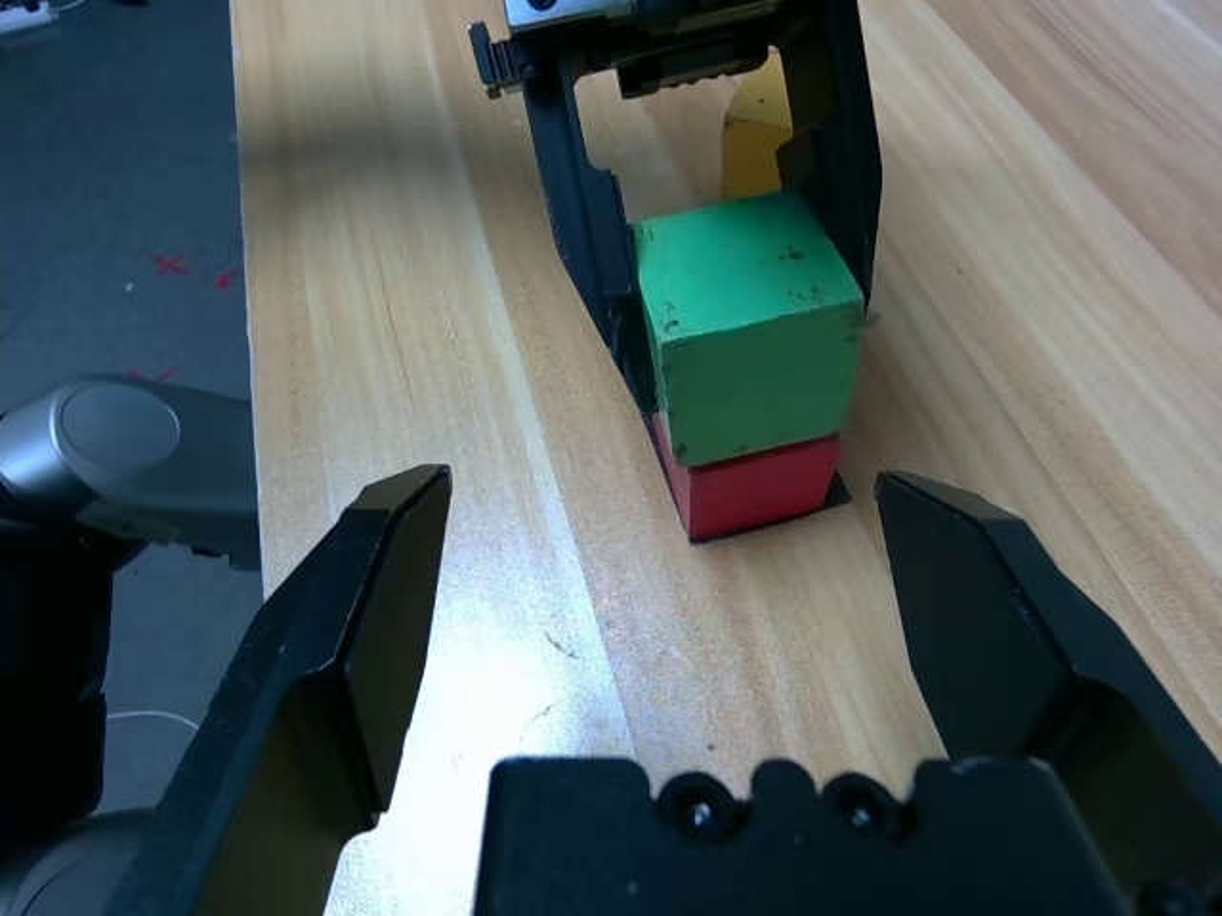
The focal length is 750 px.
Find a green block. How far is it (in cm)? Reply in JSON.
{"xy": [753, 296], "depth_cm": 14.5}
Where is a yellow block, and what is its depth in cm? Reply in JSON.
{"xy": [757, 124], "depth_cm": 24.6}
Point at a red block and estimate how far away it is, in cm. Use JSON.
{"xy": [774, 485], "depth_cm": 19.5}
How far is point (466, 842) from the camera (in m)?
0.18
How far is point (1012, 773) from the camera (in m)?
0.06
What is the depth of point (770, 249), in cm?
15.4
